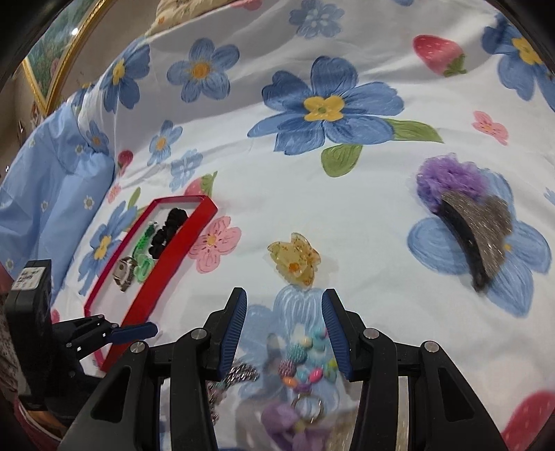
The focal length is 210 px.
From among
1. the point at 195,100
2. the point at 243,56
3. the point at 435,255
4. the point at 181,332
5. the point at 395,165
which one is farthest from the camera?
the point at 195,100

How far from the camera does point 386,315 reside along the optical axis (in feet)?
0.446

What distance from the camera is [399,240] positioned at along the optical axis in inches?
6.53

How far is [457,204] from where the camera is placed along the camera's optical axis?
0.452 feet

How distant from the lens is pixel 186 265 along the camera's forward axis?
250 mm

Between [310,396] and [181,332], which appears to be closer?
[310,396]

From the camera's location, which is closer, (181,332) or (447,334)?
(447,334)

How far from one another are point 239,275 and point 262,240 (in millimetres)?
43

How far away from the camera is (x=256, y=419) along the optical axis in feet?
0.388

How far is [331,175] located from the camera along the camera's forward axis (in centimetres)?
24.0

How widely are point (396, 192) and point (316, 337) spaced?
0.537 feet

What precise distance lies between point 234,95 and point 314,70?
7.03 inches

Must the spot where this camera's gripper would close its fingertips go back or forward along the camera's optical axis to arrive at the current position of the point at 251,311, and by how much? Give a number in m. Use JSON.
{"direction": "forward", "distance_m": 0.051}

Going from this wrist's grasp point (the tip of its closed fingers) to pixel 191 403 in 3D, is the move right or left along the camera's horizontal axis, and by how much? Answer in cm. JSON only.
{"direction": "left", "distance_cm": 2.7}

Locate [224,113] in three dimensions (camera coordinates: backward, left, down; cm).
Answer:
(-41.6, 13.1, -28.3)

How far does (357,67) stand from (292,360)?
471 mm

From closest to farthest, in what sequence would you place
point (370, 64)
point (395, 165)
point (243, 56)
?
point (395, 165) < point (370, 64) < point (243, 56)

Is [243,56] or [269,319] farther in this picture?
[243,56]

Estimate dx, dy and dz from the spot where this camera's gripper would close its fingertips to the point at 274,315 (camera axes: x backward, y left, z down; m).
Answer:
(-0.041, 0.007, 0.028)

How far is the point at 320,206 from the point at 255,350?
0.504 feet

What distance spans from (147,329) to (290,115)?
1.320 feet

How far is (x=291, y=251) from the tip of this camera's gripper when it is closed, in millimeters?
53

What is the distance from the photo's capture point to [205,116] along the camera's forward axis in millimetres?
428

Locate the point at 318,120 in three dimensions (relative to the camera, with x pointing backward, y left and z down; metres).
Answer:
(-0.323, -0.063, -0.201)

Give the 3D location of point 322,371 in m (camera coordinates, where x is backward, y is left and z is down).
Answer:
(-0.130, -0.029, 0.095)

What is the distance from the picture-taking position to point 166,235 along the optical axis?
0.294 m

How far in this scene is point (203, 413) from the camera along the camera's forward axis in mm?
42
